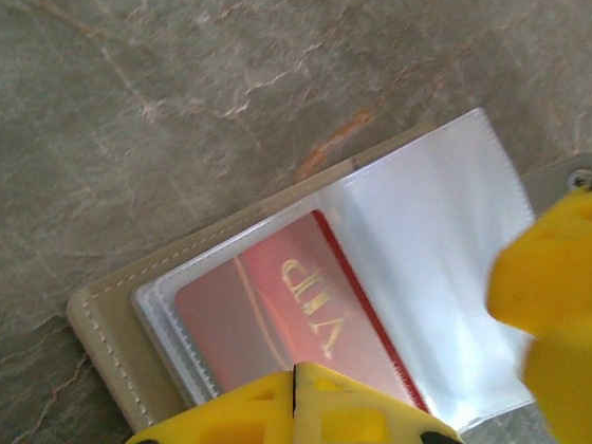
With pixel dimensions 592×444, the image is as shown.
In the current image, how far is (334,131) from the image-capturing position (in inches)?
6.06

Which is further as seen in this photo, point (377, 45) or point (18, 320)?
point (377, 45)

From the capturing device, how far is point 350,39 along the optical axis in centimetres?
17.3

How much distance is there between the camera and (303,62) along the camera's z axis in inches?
6.05

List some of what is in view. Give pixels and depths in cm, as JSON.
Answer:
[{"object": "red card", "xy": [270, 307], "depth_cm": 11.0}, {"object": "open card holder", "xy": [106, 322], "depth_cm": 9.2}]

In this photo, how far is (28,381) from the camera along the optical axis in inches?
3.30

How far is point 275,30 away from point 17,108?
89mm

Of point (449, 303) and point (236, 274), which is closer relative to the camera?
point (236, 274)

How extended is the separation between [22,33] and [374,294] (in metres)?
0.118

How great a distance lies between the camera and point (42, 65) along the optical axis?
101mm

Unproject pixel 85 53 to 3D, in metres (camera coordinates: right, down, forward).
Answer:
(-0.055, -0.044, 0.108)

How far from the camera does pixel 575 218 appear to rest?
9.2 centimetres

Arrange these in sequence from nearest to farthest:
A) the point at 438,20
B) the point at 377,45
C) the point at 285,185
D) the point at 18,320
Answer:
the point at 18,320 → the point at 285,185 → the point at 377,45 → the point at 438,20

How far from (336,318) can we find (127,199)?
0.066m

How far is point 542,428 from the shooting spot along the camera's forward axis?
18.2cm

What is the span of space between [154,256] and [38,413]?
1.61 inches

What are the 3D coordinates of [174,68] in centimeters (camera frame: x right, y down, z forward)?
(-3.5, -4.5, 12.2)

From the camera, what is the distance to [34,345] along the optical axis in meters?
0.086
